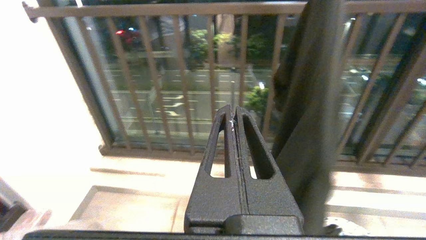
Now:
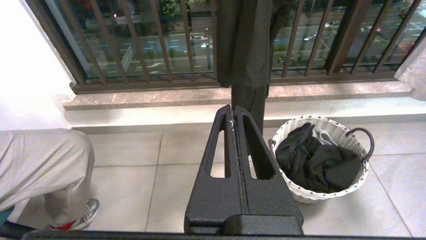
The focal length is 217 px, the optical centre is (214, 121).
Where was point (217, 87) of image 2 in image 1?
hidden
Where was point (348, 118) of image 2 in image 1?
[380, 210]
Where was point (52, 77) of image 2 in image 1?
[84, 140]
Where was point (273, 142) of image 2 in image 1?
out of view
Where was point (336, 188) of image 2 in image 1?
out of view
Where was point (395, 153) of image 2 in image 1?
out of view
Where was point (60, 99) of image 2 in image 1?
[87, 160]
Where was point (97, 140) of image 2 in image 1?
[115, 199]
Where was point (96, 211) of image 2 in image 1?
out of view
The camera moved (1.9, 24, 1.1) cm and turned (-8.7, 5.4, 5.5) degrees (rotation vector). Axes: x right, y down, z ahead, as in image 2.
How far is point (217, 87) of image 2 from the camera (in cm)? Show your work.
Same point in image 1: hidden, so can't triangulate
Depth ≈ 121.9 cm
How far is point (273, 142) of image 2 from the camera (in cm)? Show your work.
Same point in image 1: out of view, so can't triangulate
Depth ≈ 90.5 cm
